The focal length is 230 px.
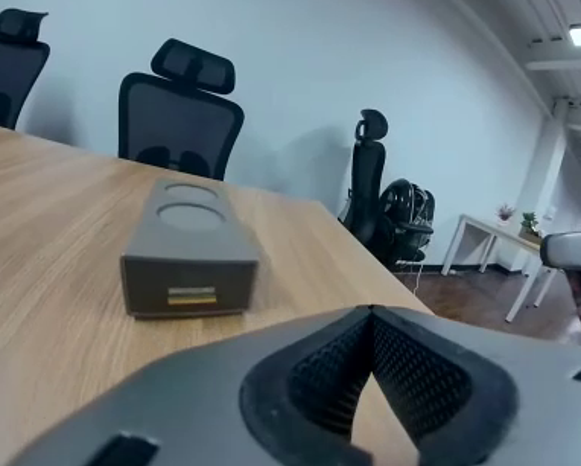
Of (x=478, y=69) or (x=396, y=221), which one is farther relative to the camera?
(x=478, y=69)

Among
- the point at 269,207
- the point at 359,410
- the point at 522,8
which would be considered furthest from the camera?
the point at 522,8

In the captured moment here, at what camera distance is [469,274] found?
2.32 metres

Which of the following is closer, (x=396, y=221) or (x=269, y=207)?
(x=269, y=207)

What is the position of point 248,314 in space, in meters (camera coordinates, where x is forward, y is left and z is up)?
(0.256, 0.047, -0.087)

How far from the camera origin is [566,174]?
2087mm

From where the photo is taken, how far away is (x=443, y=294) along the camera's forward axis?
6.058 feet

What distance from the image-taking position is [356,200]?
129.2 cm

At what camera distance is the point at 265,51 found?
46.21 inches

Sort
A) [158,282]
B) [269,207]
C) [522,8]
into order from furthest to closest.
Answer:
1. [522,8]
2. [269,207]
3. [158,282]

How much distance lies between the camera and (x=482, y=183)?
1.94 metres

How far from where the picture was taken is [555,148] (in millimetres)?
1709

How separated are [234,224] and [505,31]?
304.5 centimetres

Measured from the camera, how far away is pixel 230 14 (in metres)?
1.04

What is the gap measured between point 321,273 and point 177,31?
5.075 ft

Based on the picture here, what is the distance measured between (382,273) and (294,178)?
1.23 m

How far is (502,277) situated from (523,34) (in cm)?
325.7

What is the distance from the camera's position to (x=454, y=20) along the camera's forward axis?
1.13 metres

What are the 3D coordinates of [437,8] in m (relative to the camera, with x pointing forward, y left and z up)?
(1.082, -1.072, 1.869)

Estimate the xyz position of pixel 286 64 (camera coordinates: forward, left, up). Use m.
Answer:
(1.229, 0.084, 1.024)

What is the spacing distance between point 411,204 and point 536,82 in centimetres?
283.4

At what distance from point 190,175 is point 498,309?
264.0 centimetres

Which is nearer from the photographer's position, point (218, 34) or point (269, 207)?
point (269, 207)
